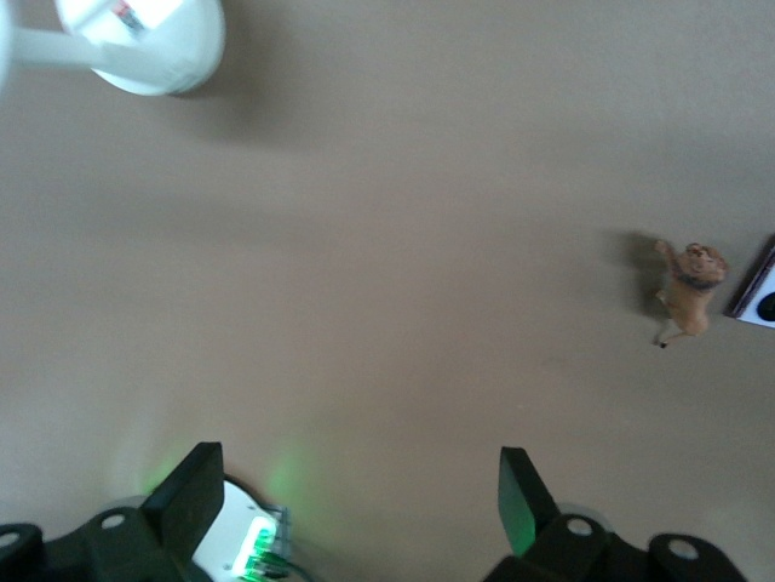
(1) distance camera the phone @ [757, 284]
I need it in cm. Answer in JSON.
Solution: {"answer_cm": 41.4}
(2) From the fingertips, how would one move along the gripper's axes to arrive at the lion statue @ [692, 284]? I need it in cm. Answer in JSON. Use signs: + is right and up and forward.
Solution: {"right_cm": 25.0, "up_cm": 5.3, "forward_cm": 21.3}
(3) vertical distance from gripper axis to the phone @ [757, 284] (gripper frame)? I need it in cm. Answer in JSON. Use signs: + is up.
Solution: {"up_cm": 5.1}
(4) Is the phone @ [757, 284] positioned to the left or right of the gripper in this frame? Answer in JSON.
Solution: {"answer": "right"}
